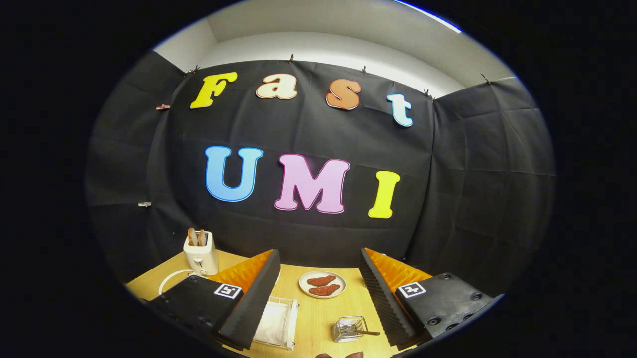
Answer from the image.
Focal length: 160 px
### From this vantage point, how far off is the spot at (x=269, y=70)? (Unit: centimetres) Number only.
68

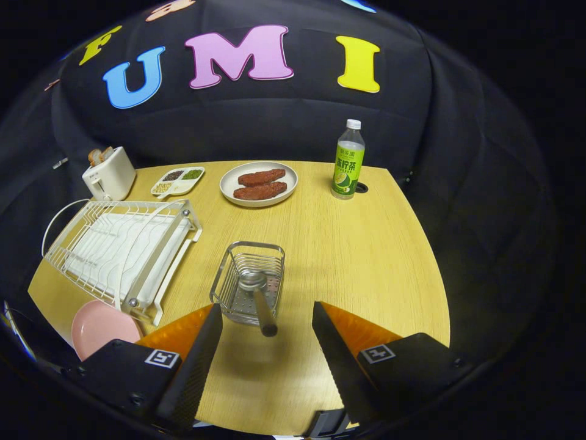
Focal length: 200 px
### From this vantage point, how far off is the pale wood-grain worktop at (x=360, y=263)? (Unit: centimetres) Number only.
33

